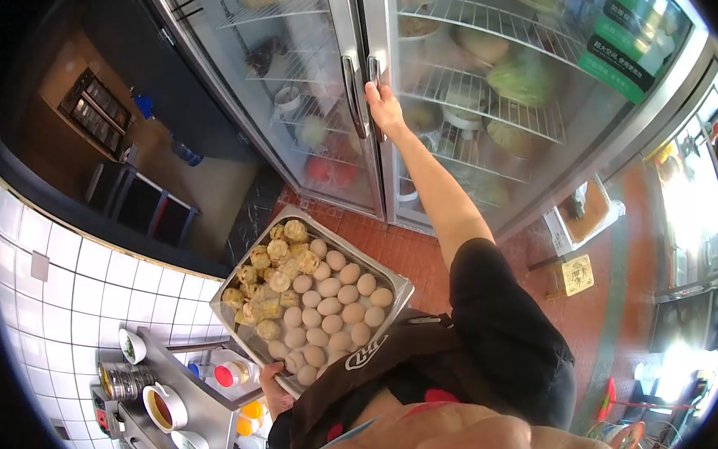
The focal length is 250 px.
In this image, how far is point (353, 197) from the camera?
1.452 metres

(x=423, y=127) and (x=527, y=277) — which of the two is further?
(x=527, y=277)

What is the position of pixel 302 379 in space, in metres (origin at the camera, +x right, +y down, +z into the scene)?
(-0.121, 0.322, 0.439)

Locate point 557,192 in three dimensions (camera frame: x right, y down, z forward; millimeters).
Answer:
(579, -88, 556)

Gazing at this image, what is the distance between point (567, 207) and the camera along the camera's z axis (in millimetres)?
863

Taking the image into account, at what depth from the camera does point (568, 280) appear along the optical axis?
101.2cm

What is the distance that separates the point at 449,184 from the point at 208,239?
1.889 m

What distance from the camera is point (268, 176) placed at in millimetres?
1637

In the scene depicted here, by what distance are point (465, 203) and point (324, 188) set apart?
111.7 centimetres

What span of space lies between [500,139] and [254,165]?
154.1cm

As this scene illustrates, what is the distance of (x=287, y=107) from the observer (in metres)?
0.961

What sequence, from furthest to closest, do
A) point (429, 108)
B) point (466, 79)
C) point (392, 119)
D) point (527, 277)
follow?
point (527, 277) → point (429, 108) → point (466, 79) → point (392, 119)

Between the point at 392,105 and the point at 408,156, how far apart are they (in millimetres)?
105

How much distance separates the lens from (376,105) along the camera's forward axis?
1.394 ft

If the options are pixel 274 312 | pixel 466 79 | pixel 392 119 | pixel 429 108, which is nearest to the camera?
pixel 392 119

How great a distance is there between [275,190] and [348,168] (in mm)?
590

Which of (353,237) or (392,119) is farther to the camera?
(353,237)

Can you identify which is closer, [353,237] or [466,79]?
[466,79]

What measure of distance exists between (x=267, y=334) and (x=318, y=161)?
3.328 ft

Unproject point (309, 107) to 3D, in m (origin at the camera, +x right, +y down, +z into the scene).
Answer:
(-0.219, -0.505, 0.989)

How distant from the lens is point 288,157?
1242 millimetres

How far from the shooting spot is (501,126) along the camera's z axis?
703 mm

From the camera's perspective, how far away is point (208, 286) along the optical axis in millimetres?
1147
